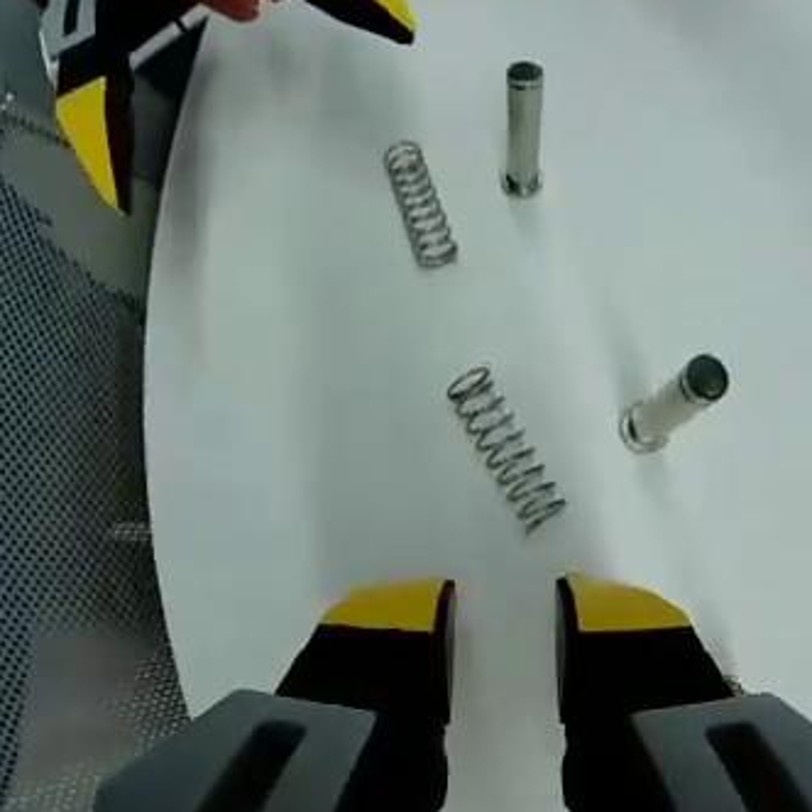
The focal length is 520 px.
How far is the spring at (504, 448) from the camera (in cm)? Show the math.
True size ~ 5.3 cm
Opposite edges: (463, 375), (546, 520)
Size in pixels = sqrt((546 - 463)**2 + (520 - 375)**2) = 167 px
Depth = focal length * true size / size in pixels = 520 * 5.3 / 167 = 16.5 cm
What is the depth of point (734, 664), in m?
0.13
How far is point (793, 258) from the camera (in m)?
0.18
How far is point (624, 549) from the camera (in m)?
0.15
